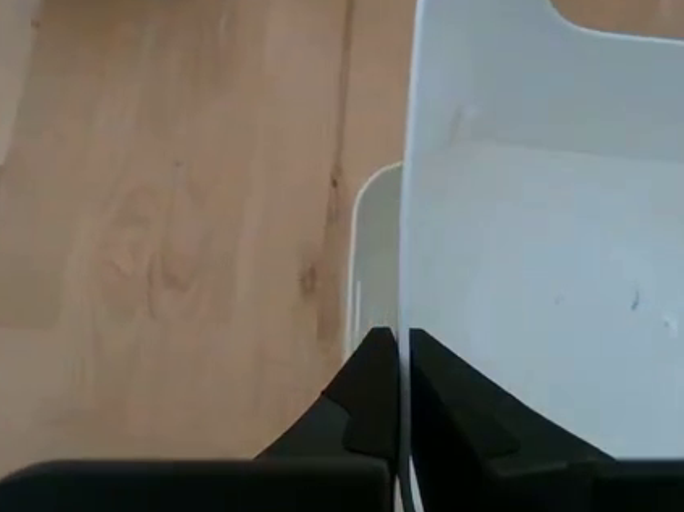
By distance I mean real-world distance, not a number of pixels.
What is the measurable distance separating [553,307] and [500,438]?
10.9 centimetres

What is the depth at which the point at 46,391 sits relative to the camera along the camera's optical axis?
0.274 m

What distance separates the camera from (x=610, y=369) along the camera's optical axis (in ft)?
0.515

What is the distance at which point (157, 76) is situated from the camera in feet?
1.033

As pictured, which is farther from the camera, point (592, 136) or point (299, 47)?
point (299, 47)

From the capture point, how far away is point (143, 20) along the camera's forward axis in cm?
32.3

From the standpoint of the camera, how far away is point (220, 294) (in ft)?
0.939

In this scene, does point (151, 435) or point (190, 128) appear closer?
point (151, 435)

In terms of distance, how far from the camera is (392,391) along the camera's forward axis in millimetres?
76

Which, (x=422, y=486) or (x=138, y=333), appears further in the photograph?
(x=138, y=333)

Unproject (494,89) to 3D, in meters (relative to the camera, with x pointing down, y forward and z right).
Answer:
(-0.053, 0.166, 0.048)

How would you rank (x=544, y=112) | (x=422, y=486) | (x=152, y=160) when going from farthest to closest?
1. (x=152, y=160)
2. (x=544, y=112)
3. (x=422, y=486)

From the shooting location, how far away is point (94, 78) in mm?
314

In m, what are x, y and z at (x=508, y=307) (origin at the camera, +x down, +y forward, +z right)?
(0.016, 0.158, 0.050)

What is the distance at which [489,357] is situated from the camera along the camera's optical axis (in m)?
0.153

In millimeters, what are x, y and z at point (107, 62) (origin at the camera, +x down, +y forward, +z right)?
(-117, 317, -141)

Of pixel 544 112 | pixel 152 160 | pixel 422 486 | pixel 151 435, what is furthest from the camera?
pixel 152 160

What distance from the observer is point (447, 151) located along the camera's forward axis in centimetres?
17.0

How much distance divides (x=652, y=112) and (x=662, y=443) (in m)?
0.105

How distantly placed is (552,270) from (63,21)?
322 mm

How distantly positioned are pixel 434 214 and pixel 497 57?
5.1cm

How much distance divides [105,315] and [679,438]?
0.264 metres

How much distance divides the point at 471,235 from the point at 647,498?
13.2 centimetres
